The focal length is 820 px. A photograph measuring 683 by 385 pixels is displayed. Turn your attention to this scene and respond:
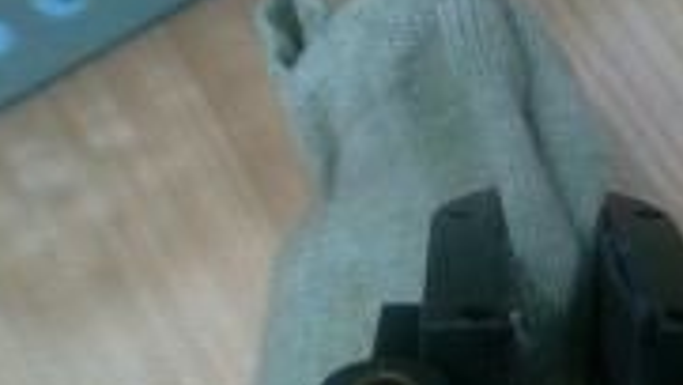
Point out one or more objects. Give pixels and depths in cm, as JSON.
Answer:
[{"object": "small grey-green knitted sock", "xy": [420, 133], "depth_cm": 11.8}]

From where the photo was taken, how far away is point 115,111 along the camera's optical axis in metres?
0.172

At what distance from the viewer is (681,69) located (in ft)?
0.503

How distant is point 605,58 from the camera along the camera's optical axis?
0.515ft

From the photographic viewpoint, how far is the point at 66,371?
156mm

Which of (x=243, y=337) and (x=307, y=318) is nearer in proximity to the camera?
(x=307, y=318)

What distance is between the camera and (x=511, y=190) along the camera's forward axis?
0.097 meters

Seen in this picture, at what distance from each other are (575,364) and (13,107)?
0.129 m

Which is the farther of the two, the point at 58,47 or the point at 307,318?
the point at 58,47

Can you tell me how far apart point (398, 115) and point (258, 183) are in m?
0.047

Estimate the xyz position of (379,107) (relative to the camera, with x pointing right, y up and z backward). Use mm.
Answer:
(6, 13, -126)

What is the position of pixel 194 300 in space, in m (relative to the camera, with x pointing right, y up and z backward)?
(-0.026, -0.020, -0.156)

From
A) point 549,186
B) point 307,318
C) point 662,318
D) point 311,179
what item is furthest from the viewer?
point 311,179

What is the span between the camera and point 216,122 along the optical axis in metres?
0.167

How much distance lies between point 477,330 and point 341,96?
6.7 centimetres

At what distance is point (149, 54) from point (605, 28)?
9.2cm

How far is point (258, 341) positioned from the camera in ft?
0.496

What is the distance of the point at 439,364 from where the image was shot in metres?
0.075
